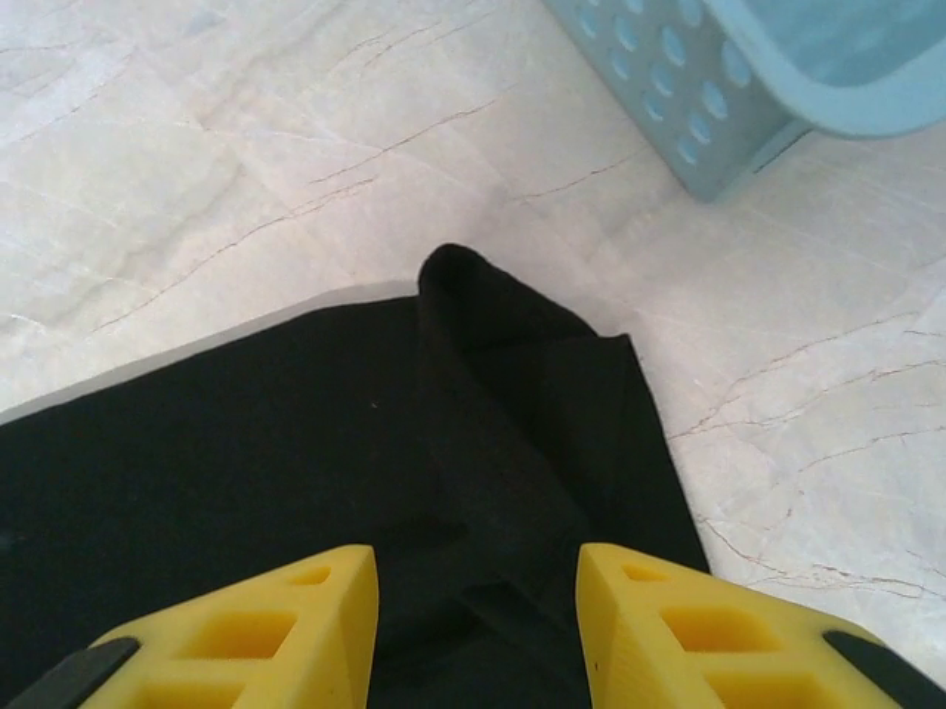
- Which direction along the image's vertical axis must the gripper shift to point at the blue basket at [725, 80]?
- Up, as the camera sees it.
- left shift needed to align gripper with the blue basket? (Y/N)
- N
- Give the along-axis distance from the fingertip plane to the dark cloth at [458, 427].
- 2.7 inches or so.
- The blue basket — depth?
- Depth: 4.4 inches.
